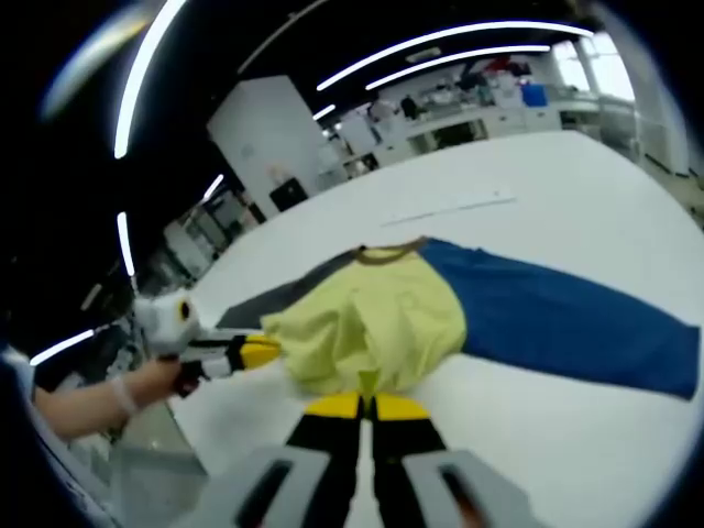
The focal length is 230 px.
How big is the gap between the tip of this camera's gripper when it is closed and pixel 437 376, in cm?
9.5

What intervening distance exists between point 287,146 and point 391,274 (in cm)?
298.1

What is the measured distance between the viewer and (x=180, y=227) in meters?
4.198

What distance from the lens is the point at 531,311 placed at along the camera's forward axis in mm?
184

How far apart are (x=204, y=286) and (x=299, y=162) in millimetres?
2242

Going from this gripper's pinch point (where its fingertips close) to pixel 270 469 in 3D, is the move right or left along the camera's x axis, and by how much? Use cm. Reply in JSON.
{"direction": "left", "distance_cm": 3.8}

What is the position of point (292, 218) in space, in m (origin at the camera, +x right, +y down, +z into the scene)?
(-0.355, -0.335, 1.096)

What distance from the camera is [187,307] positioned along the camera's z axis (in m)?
0.232

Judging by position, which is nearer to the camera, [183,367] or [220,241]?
[183,367]

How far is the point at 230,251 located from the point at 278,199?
132.9cm

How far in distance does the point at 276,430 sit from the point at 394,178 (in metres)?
0.814

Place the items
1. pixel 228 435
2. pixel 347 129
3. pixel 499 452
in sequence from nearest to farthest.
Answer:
pixel 499 452 < pixel 228 435 < pixel 347 129

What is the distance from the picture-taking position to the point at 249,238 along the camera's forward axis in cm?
140.3

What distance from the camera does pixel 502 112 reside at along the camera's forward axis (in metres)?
1.352

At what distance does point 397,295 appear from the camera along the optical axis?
0.971 feet

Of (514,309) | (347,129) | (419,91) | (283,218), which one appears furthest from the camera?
(419,91)

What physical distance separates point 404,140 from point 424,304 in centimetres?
223.9

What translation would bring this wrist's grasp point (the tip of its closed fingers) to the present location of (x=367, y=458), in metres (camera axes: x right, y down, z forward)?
(-0.006, 0.098, 0.034)

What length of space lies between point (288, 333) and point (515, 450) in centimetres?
26.2

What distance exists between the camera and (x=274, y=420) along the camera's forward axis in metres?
0.237

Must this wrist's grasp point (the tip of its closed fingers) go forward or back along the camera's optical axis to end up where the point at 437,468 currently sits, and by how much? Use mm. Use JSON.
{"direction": "back", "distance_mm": 76}

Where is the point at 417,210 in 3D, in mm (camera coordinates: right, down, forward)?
(120, -161, 475)

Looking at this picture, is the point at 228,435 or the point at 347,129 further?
the point at 347,129

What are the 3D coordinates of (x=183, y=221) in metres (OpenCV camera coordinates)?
(-4.369, -1.539, 4.227)

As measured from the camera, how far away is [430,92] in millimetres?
3737

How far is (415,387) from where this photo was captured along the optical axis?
0.654 feet
